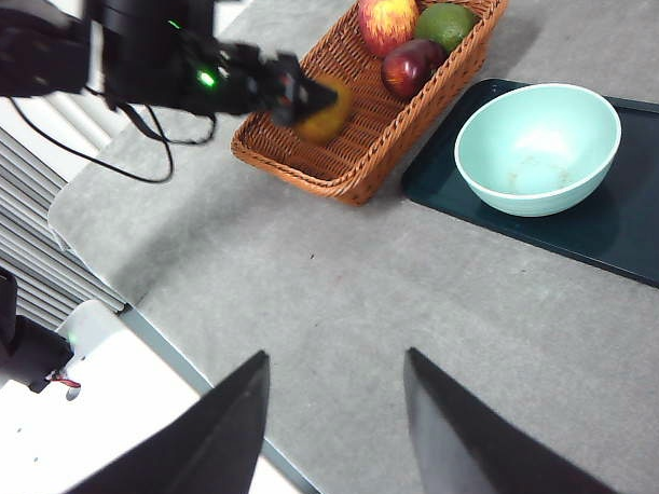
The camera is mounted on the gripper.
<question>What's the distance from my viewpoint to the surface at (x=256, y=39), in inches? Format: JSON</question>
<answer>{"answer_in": 31}</answer>
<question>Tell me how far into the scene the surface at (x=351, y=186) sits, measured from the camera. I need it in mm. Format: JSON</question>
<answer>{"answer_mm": 430}</answer>
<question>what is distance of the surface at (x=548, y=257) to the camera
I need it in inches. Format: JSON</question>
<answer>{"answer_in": 15}</answer>
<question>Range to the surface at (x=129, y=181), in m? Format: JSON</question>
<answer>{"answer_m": 0.70}</answer>
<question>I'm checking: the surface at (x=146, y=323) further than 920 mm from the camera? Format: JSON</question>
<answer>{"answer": false}</answer>
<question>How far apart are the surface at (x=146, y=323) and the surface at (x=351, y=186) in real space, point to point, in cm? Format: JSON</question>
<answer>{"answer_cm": 28}</answer>
